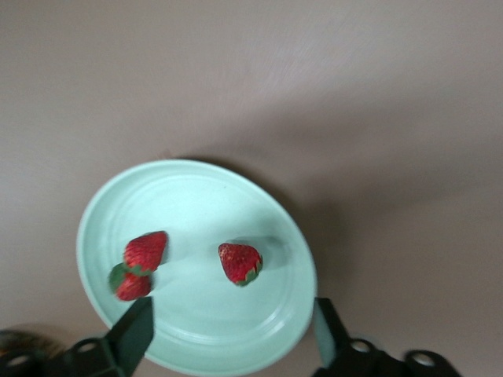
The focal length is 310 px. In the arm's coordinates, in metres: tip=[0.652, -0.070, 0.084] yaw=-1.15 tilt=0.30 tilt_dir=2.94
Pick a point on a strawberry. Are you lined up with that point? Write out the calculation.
Strawberry: pixel (241, 261)
Going straight down, the gripper lands at: (259, 236)
Error right in the picture ≈ -0.010 m
Error up in the picture ≈ -0.010 m
Picture right, in the arm's axes = (cos(yaw), sin(yaw)) = (cos(-1.15), sin(-1.15)) = (0.408, -0.913)
Picture up, in the arm's axes = (-sin(yaw), cos(yaw)) = (0.913, 0.408)
Move = error right × picture right + error up × picture up = -0.010 × (0.408, -0.913) + (-0.010) × (0.913, 0.408) = (-0.013, 0.005) m
Goal = tip + move = (0.652, -0.070) + (-0.013, 0.005) = (0.639, -0.065) m
Distance to move = √((-0.013)² + 0.005²) = 0.014 m
Lined up (within 0.02 m)? 0.014 < 0.02, so yes
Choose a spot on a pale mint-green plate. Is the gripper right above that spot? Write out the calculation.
Pale mint-green plate: pixel (218, 327)
Going straight down, the gripper lands at: (259, 236)
Error right in the picture ≈ -0.039 m
Error up in the picture ≈ -0.093 m
Picture right, in the arm's axes = (cos(yaw), sin(yaw)) = (cos(-1.15), sin(-1.15)) = (0.408, -0.913)
Picture up, in the arm's axes = (-sin(yaw), cos(yaw)) = (0.913, 0.408)
Move = error right × picture right + error up × picture up = -0.039 × (0.408, -0.913) + (-0.093) × (0.913, 0.408) = (-0.101, -0.002) m
Goal = tip + move = (0.652, -0.070) + (-0.101, -0.002) = (0.551, -0.072) m
Distance to move = √((-0.101)² + (-0.002)²) = 0.101 m
Lined up (within 0.02 m)? 0.101 ≥ 0.02, so no
